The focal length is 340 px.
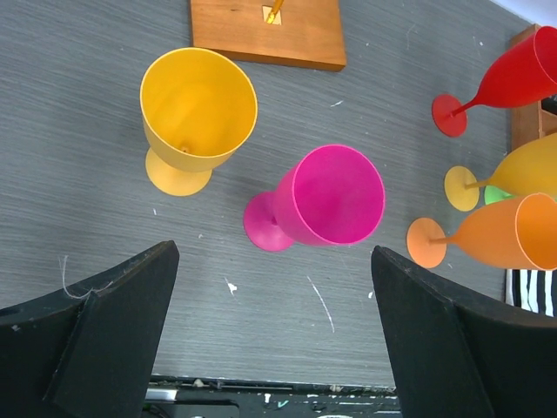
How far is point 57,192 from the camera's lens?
34.7cm

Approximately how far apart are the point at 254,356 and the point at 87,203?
0.818 feet

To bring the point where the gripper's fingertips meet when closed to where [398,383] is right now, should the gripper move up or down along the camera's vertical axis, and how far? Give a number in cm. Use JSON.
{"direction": "down", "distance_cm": 4.2}

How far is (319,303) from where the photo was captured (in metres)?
0.430

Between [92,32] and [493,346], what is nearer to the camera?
[493,346]

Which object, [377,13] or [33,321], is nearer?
[33,321]

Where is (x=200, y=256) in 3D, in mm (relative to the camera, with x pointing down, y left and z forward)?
(52, 88, 387)

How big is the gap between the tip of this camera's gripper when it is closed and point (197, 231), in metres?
0.258

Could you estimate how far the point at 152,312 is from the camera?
0.120 m

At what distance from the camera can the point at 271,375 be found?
1.295 ft

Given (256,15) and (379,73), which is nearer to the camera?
(256,15)

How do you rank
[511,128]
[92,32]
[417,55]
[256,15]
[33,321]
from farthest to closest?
[511,128] → [417,55] → [256,15] → [92,32] → [33,321]

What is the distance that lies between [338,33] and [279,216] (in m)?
0.323

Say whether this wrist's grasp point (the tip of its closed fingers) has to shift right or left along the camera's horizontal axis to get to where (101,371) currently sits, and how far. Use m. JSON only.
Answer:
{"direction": "left", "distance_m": 0.043}

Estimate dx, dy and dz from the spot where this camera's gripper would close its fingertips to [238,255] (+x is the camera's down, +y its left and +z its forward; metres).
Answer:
(0.036, 0.044, 0.254)

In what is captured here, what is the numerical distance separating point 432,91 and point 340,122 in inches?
7.76

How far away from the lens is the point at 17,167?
0.338 m

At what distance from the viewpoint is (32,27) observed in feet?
1.188

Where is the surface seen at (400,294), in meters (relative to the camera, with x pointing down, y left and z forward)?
(0.028, -0.041, 0.114)

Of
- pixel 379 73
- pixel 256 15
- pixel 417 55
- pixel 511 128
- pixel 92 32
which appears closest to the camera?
pixel 92 32

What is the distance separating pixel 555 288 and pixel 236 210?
22.39 inches

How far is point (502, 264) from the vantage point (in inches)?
14.58

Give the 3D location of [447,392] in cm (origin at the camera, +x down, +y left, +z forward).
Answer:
(4.5, -4.2, 8.3)

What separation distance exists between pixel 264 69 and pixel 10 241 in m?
0.349

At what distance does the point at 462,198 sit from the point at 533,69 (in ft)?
0.669

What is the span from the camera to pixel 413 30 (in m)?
0.565

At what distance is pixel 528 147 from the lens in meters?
0.426
